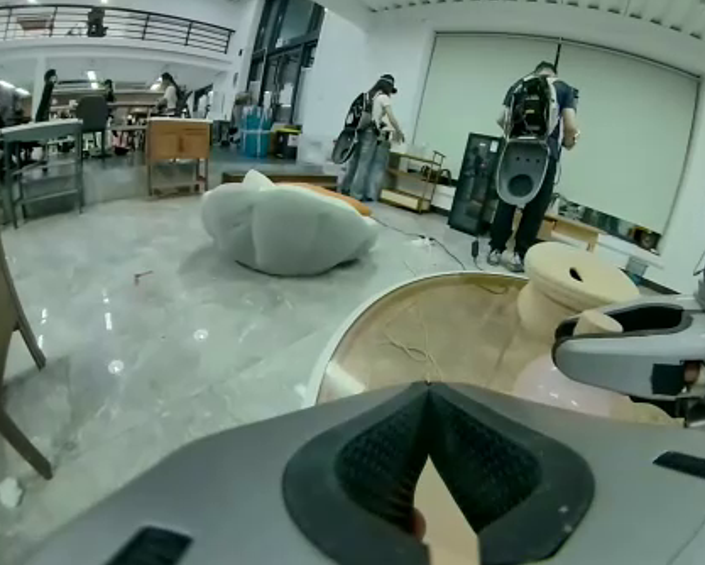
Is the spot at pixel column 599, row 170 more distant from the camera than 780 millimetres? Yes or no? Yes
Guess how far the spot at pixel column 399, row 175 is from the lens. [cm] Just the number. 331.2
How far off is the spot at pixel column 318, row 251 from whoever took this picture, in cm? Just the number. 127.9
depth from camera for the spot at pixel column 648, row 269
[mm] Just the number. 1600
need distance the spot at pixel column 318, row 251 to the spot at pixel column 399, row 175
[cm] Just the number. 255.5
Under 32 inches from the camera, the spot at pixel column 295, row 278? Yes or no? No
